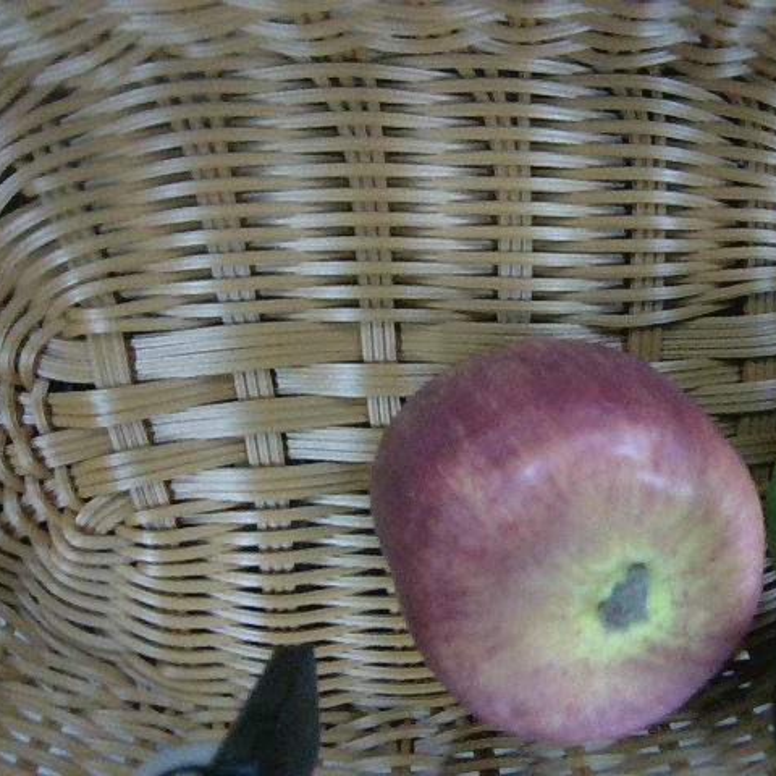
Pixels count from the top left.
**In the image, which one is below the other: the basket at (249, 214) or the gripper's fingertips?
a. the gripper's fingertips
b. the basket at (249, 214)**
a

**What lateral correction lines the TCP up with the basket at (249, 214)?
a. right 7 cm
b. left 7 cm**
b

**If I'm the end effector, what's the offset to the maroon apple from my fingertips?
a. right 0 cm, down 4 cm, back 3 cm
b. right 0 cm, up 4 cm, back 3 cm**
b

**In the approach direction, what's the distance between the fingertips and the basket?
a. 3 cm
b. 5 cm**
a

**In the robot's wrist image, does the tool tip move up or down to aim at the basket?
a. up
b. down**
a

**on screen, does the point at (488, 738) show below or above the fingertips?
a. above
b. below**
b

